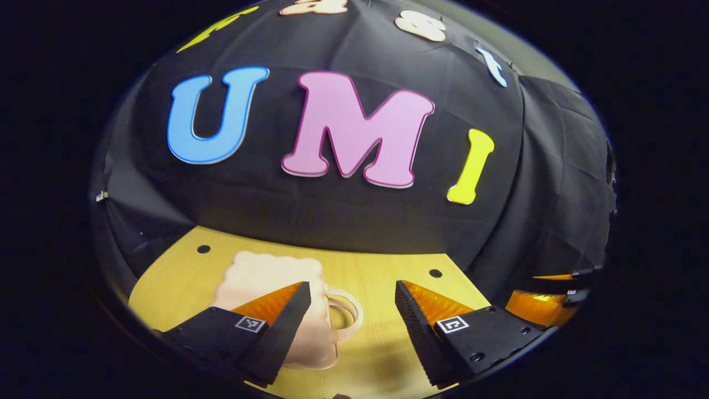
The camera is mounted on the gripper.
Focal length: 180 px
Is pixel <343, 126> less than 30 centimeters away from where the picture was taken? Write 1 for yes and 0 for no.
0
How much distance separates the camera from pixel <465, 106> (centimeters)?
roughly 38.7 centimeters
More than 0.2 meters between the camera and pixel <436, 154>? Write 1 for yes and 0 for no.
1
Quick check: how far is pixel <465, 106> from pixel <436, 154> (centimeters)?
roughly 21.1 centimeters
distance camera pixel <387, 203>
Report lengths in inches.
roughly 20.6 inches
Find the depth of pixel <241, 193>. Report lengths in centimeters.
roughly 43.0 centimeters
